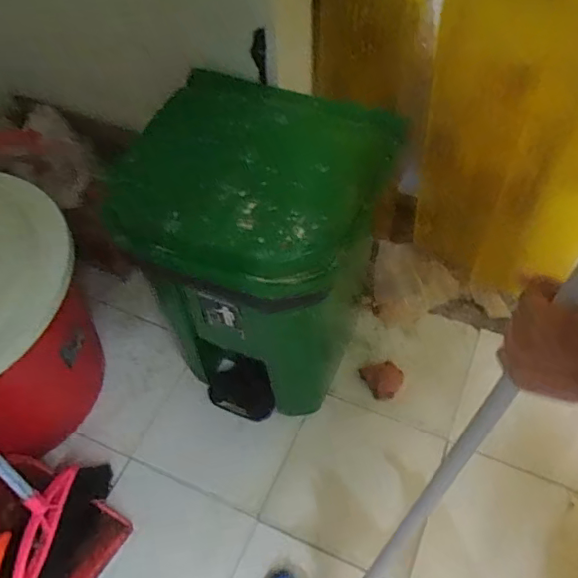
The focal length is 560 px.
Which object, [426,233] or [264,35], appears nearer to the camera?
[264,35]

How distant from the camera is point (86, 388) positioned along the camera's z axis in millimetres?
1237

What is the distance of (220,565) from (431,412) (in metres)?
0.53

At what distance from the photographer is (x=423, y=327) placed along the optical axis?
4.378ft

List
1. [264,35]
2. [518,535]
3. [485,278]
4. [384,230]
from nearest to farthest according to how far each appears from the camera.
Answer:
[264,35] → [518,535] → [485,278] → [384,230]

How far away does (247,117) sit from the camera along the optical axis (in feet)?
2.98

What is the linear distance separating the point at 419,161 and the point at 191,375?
697mm

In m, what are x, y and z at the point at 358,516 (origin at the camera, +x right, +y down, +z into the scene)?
(0.137, 0.447, 1.109)

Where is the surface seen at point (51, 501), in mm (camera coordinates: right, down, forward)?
(-427, 382, 1030)

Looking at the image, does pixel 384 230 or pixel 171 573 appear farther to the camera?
pixel 384 230

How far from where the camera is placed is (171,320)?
128.8cm

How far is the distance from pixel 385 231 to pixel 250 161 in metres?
0.74

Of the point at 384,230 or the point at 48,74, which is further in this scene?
the point at 384,230

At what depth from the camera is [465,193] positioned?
1.16 m

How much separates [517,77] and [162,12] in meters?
0.68

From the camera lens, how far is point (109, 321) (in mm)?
1395

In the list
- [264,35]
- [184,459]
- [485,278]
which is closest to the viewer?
[264,35]

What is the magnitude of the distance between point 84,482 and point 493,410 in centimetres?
90.6

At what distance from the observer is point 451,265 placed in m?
1.35

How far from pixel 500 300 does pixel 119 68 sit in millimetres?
1041

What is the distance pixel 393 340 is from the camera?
1.32 meters

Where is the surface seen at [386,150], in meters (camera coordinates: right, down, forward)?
(0.158, -0.225, 0.901)

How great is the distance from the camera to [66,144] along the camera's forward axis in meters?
1.30
